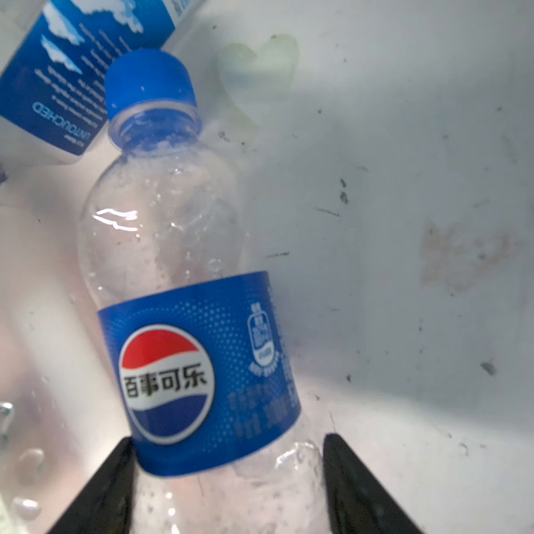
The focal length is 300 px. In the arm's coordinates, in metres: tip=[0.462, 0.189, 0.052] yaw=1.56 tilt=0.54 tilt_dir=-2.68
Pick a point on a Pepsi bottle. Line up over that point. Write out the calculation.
Pepsi bottle: pixel (238, 399)
Where the gripper would land: (245, 407)
Error right in the image ≈ 0.009 m, ignoring height (the point only appears left of the landing spot because of the viewpoint)
Error up in the image ≈ 0.023 m
Image right, in the arm's axes = (cos(yaw), sin(yaw)) = (cos(1.56), sin(1.56)) = (0.011, 1.000)
Image up, in the arm's axes = (-sin(yaw), cos(yaw)) = (-1.000, 0.011)
Move = error right * image right + error up * image up = 0.009 * (0.011, 1.000) + 0.023 * (-1.000, 0.011) = (-0.023, 0.009) m
Target = tip + move = (0.462, 0.189) + (-0.023, 0.009) = (0.439, 0.198) m
Length of the move = sqrt((-0.023)^2 + 0.009^2) = 0.025 m
Lined up already (within 0.02 m)? 0.025 >= 0.02, so no
